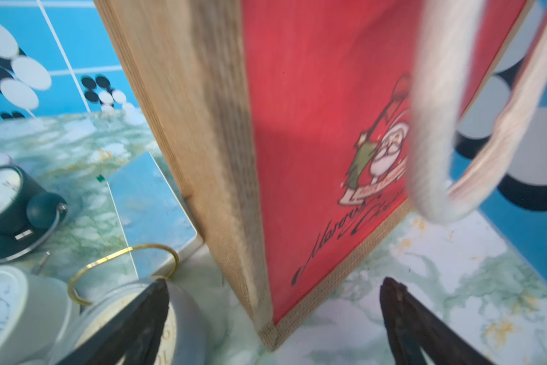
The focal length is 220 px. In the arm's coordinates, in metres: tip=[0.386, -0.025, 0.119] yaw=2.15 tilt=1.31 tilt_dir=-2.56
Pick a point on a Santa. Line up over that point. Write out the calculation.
Santa: at (385, 153)
Spot straight below the gripper: (270, 351)
Offset right in the picture ≈ 0.073 m
Offset up in the picture ≈ 0.069 m
Picture right, in the arm's axes = (cos(yaw), sin(yaw)) = (cos(2.15), sin(2.15)) = (-0.547, 0.837)
Picture up, in the arm's axes = (-sin(yaw), cos(yaw)) = (-0.837, -0.547)
Move = offset right × picture right + offset up × picture up = 0.073 × (-0.547, 0.837) + 0.069 × (-0.837, -0.547) = (-0.098, 0.023) m
New position = tip + move = (0.386, -0.025) + (-0.098, 0.023) = (0.288, -0.002) m
Length of the move = √((-0.098)² + 0.023²) = 0.101 m
Lined up before the move (within 0.02 m)? 0.101 ≥ 0.02, so no
